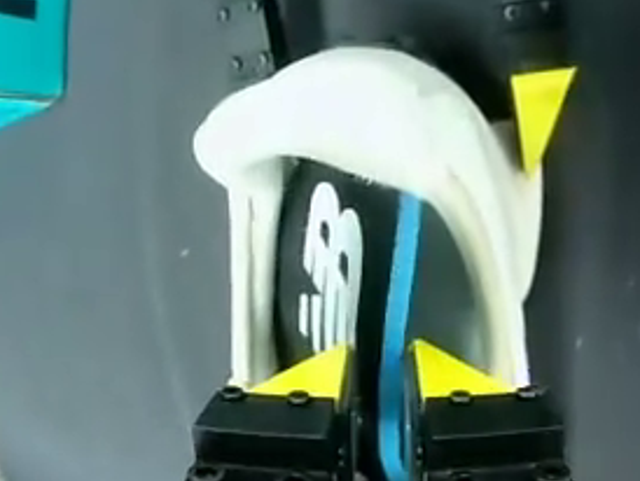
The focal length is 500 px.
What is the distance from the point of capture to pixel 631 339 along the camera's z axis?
0.17m

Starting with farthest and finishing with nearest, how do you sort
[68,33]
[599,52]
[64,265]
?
[64,265], [68,33], [599,52]

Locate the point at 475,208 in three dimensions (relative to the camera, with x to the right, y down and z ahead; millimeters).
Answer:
(37, -7, 113)

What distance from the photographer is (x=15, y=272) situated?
0.34 metres

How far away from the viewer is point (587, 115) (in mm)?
161

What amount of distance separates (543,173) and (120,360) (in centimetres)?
26.5

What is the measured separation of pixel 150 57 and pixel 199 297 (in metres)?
0.13

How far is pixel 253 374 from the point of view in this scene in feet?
0.47

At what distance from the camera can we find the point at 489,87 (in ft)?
0.57

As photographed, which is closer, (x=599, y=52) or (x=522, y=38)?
(x=522, y=38)

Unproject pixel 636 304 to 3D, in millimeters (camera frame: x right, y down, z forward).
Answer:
(122, 30, 164)

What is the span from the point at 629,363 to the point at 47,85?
13.68 inches

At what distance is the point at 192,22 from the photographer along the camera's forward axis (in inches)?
9.04

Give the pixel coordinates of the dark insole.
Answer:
[335,248]

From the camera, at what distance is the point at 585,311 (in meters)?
0.17

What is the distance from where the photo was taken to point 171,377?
0.27 meters

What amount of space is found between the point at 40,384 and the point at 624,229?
0.41m

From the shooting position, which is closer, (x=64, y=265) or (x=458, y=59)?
(x=458, y=59)
